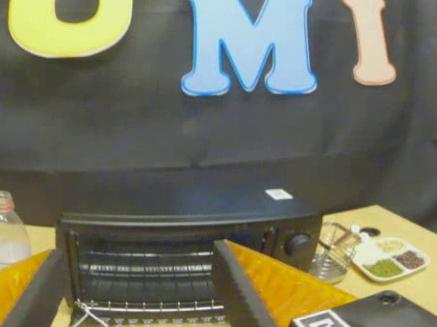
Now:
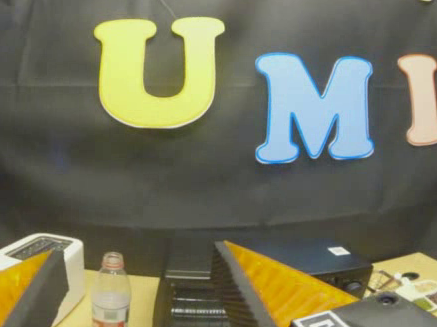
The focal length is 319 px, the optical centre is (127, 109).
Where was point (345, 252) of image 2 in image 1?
[286, 196]
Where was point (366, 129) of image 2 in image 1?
[307, 62]
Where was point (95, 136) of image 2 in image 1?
[6, 71]
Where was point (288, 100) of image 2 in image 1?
[216, 27]
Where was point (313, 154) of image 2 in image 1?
[247, 86]
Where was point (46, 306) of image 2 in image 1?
on the gripper
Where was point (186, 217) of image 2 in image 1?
[107, 158]
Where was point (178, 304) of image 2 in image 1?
[88, 254]
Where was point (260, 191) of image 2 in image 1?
[188, 127]
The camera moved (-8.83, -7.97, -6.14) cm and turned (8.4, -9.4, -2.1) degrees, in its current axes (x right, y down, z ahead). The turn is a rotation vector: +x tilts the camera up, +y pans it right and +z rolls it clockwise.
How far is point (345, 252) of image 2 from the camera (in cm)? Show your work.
Match in image 1: (286, 196)
Lens distortion: too large to triangulate
Estimated depth ≈ 41.8 cm
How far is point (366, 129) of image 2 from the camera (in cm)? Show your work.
Match in image 1: (307, 62)
Lens distortion: too large to triangulate
Estimated depth ≈ 72.4 cm
